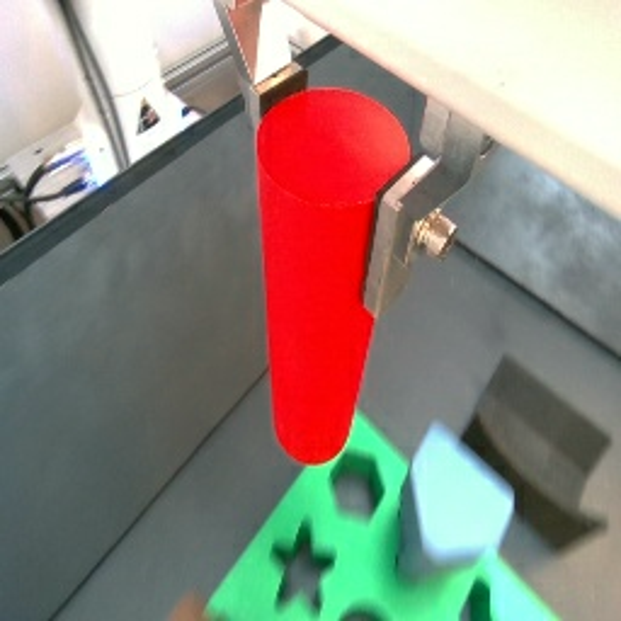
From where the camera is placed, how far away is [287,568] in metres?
0.365

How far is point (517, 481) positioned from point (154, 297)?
1.270 feet

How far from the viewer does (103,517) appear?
1.204 ft

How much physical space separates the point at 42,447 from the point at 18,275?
117 millimetres

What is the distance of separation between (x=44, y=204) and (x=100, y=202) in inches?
11.10

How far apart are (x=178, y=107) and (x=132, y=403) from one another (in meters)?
0.416

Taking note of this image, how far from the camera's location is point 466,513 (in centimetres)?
24.6

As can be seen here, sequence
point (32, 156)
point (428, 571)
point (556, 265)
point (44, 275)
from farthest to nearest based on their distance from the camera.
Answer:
point (32, 156), point (556, 265), point (44, 275), point (428, 571)

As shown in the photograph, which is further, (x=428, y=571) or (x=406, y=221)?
(x=428, y=571)

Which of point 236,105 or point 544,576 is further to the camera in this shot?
point 236,105

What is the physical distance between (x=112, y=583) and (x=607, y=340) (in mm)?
604

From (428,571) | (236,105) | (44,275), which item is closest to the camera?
(428,571)

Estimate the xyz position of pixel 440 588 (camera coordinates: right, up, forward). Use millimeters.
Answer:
(115, -173, 316)

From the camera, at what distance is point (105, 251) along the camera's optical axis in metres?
0.365

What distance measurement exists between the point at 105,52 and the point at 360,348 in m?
0.455

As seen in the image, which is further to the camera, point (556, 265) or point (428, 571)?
point (556, 265)

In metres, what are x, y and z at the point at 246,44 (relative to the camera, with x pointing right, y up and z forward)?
(-0.019, 0.067, 0.125)

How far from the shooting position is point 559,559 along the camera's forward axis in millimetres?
372

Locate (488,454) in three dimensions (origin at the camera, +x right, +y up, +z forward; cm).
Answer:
(18.6, -10.7, 37.9)

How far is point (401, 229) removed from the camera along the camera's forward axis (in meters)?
0.107

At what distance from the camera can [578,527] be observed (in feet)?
1.104

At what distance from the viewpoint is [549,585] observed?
0.362 metres

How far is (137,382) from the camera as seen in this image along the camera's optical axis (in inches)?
15.05
